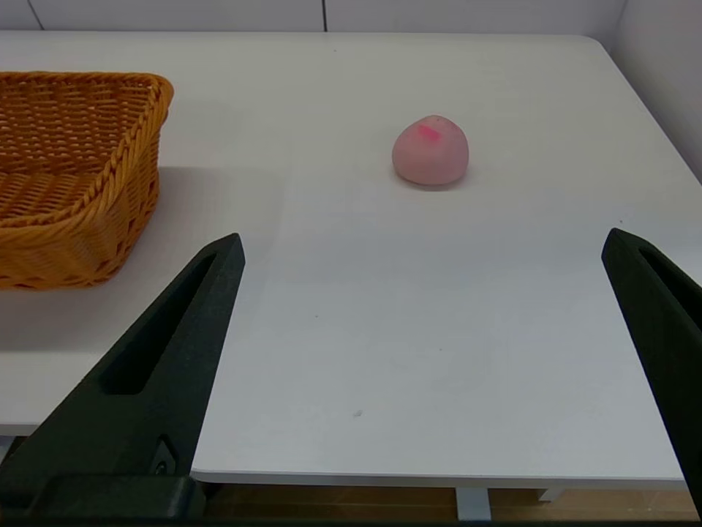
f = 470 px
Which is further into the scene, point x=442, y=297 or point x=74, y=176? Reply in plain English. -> Point x=74, y=176, I'd say.
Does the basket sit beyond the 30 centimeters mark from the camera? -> Yes.
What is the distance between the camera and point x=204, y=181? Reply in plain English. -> Close to 40.7 centimeters.
